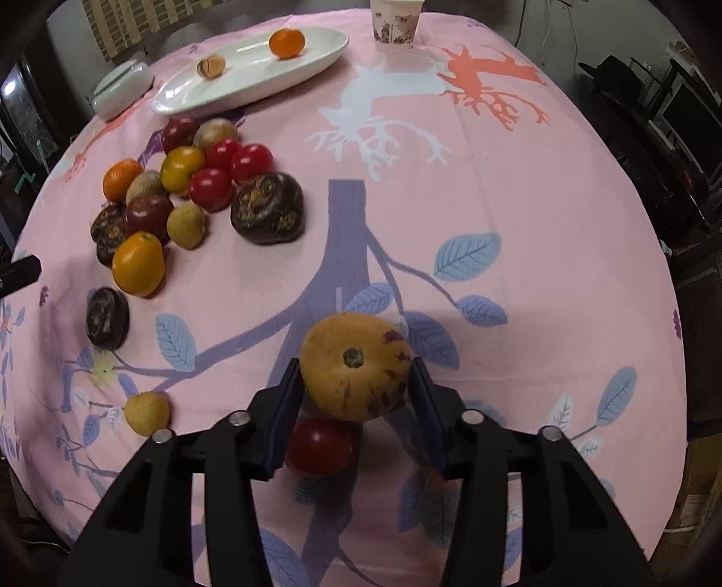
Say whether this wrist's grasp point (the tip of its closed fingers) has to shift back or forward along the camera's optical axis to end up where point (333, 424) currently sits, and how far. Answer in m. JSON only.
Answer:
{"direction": "back", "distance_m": 0.021}

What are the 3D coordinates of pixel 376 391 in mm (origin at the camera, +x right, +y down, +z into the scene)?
(7, 36, 100)

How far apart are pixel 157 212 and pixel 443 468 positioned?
20.5 cm

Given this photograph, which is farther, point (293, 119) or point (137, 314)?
point (293, 119)

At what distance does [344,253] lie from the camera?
0.154m

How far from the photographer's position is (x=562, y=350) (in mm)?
121

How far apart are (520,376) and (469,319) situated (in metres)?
0.042

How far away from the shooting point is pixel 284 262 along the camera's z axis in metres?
0.154

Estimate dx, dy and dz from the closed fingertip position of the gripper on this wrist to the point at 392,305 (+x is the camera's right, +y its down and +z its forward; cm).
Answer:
(1.7, -3.2, 1.3)

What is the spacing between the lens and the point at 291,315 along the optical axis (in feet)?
0.467

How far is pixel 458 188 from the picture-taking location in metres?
0.164

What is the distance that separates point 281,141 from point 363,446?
0.721 feet

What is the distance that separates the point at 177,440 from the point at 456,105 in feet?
0.943

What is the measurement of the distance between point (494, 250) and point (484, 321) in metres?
0.043

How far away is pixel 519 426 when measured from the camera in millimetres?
111

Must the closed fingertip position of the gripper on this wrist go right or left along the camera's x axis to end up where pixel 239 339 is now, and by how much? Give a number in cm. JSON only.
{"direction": "left", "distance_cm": 6.5}

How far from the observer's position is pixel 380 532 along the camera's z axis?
0.097m

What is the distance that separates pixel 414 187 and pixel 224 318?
140 millimetres

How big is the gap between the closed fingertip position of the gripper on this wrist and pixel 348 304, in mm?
35

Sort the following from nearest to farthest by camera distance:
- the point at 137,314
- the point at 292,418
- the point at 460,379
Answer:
the point at 292,418 → the point at 460,379 → the point at 137,314

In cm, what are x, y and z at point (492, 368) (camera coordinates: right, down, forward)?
(6.7, 3.7, 12.5)

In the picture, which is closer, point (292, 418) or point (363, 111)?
point (292, 418)

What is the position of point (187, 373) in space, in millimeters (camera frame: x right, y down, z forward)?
(-97, 44, 132)

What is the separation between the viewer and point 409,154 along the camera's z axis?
177mm

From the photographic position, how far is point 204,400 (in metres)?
0.126

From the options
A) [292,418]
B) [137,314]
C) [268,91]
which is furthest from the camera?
[268,91]
